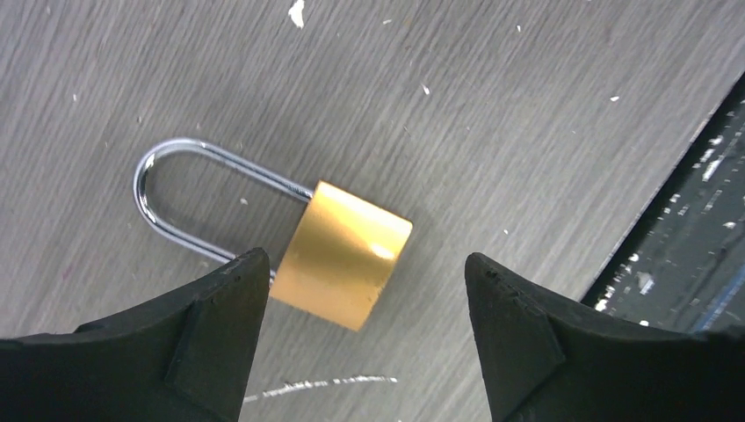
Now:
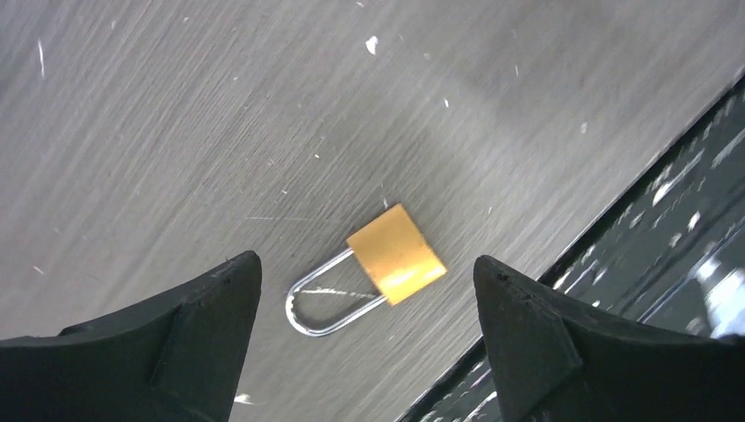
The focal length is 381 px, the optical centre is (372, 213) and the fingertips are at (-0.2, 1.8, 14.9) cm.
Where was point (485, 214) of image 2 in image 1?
[501, 238]
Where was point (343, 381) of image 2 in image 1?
out of view
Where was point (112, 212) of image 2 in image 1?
out of view
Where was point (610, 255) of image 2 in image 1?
[656, 260]
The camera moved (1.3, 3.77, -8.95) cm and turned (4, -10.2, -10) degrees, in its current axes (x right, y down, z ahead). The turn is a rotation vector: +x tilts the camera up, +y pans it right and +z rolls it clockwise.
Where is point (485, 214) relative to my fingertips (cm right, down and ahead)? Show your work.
Match in image 1: (501, 238)
Lens distortion: small
Corrected for the turn = (501, 238) rotated by (-4, 10.2, 10) degrees = (574, 298)
Shift in x = 574 - 485 = 89 px
Pixels from centre = 574 - 372 = 202 px
Depth = (focal length × move right - pixels from centre × move ahead) / shift = (381 × 1.3 - 202 × (-8.95)) / 89 = (495.3 - (-1807.9)) / 89 = 2303.2 / 89 = 25.9 cm
Right of the camera = (x - centre x) × depth / focal length = (485 - 372) × 25.9 / 381 = 7.7 cm
Down from the camera = (y - centre y) × depth / focal length = (214 - 213) × 25.9 / 381 = 0.1 cm
From the fingertips = (right, down, depth) - fingertips = (7.7, 0.1, 25.9) - (-0.2, 1.8, 14.9) = (7.9, -1.7, 11.0) cm
Is that point where the fingertips would close? no
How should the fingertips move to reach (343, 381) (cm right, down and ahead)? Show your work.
Match in image 1: out of view, so can't triangulate
Depth by eye ≈ 28.5 cm
Right of the camera = (x - centre x) × depth / focal length = (343 - 372) × 28.5 / 381 = -2.2 cm
Down from the camera = (y - centre y) × depth / focal length = (381 - 213) × 28.5 / 381 = 12.6 cm
From the fingertips = (right, down, depth) - fingertips = (-2.2, 12.6, 28.5) - (-0.2, 1.8, 14.9) = (-2.0, 10.8, 13.6) cm
Is that point where the fingertips would close? no
